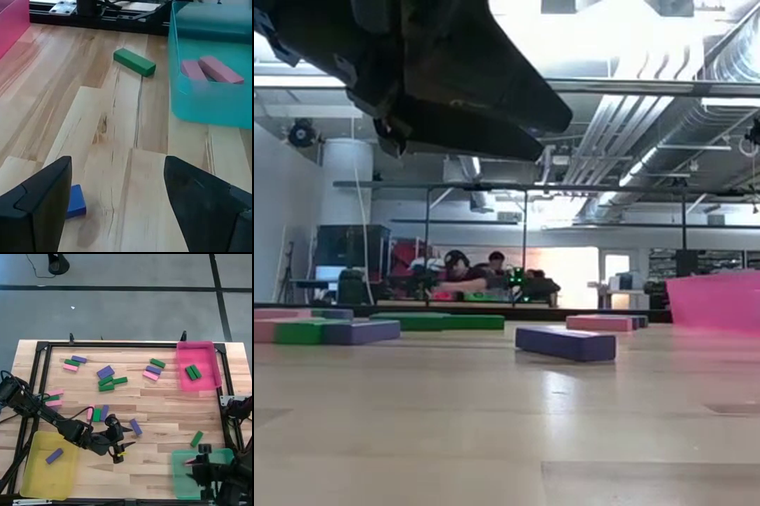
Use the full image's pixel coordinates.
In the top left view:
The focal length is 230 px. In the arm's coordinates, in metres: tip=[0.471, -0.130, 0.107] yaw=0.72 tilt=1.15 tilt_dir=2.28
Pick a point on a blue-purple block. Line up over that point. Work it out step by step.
Blue-purple block: pixel (75, 201)
Where the gripper would land: (110, 250)
Offset right in the picture ~ -0.031 m
Offset up in the picture ~ 0.036 m
Picture right, in the arm's axes = (cos(yaw), sin(yaw)) = (cos(0.72), sin(0.72)) = (0.752, 0.659)
Picture up, in the arm's axes = (-sin(yaw), cos(yaw)) = (-0.659, 0.752)
Move = offset right * picture right + offset up * picture up = -0.031 * (0.752, 0.659) + 0.036 * (-0.659, 0.752) = (-0.047, 0.007) m
Target = tip + move = (0.471, -0.130) + (-0.047, 0.007) = (0.424, -0.123) m
Distance to move = sqrt((-0.047)**2 + 0.007**2) = 0.048 m
Already lined up (within 0.02 m)? 0.048 >= 0.02, so no
